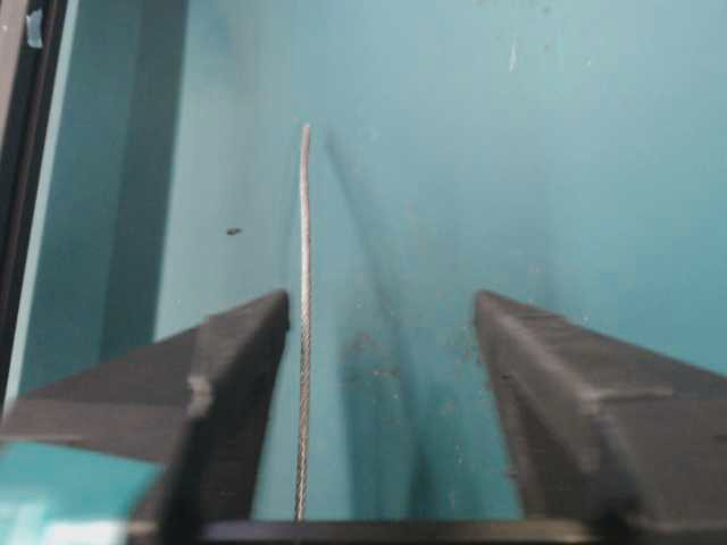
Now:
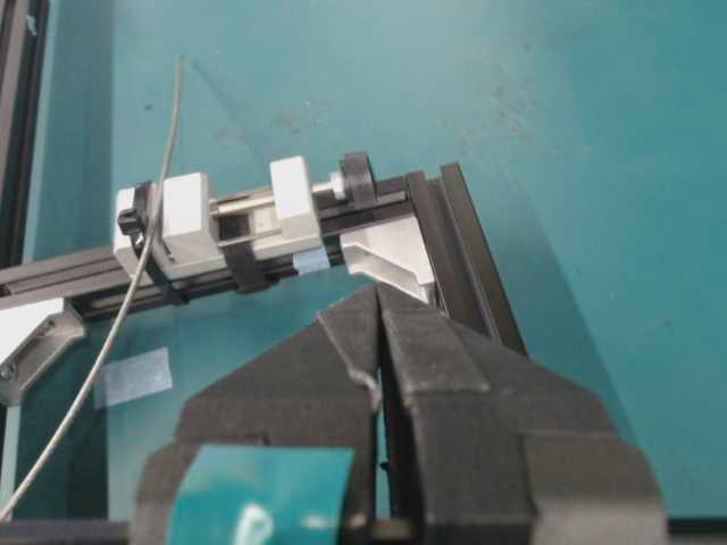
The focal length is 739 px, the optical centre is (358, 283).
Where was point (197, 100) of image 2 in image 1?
[321, 242]
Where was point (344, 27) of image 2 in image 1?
[609, 144]
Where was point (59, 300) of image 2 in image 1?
out of view
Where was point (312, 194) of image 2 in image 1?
out of view
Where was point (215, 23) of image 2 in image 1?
[374, 51]
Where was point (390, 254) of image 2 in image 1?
out of view
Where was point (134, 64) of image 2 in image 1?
[218, 108]
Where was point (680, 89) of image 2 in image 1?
out of view
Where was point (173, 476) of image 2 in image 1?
on the gripper
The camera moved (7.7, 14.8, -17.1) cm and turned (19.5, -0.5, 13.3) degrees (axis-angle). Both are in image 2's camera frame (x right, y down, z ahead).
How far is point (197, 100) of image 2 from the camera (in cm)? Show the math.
Match in image 1: (321, 242)
Lens distortion: small
With the camera's turn undone = (321, 242) rotated by (-19.5, 0.5, -13.3) degrees = (347, 507)
Disparity in y = 507 − 100 = 407 px
Pixels from centre = 507 − 283 = 224 px
Depth = (focal length × move down − pixels from centre × move ahead) / disparity = (739 × 14.8 − 224 × (-17.1)) / 407 = (10937.2 − (-3830.4)) / 407 = 14767.6 / 407 = 36.3 cm
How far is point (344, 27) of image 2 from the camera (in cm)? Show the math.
Match in image 1: (609, 144)
Lens distortion: small
With the camera's turn undone = (609, 144) rotated by (-19.5, 0.5, -13.3) degrees = (602, 341)
Disparity in y = 341 − 27 = 314 px
Pixels from centre = 341 − 283 = 58 px
Depth = (focal length × move down − pixels from centre × move ahead) / disparity = (739 × 14.8 − 58 × (-17.1)) / 314 = (10937.2 − (-991.8)) / 314 = 11929 / 314 = 38.0 cm
